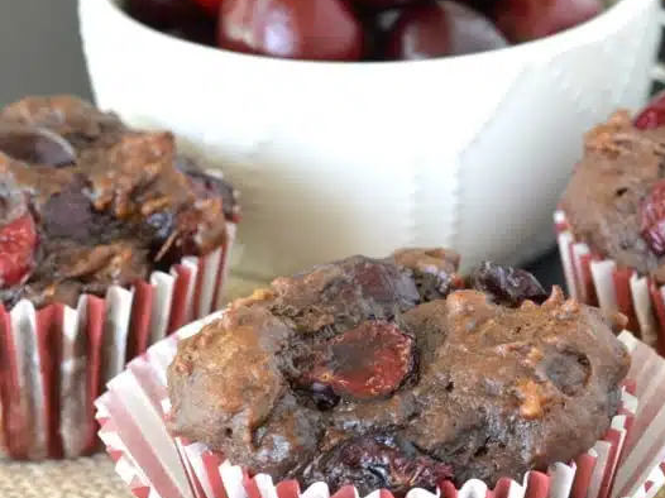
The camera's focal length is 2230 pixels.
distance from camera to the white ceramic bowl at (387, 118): 39.2 centimetres
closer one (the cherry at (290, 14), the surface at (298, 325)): the surface at (298, 325)
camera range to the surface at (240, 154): 40.4 centimetres
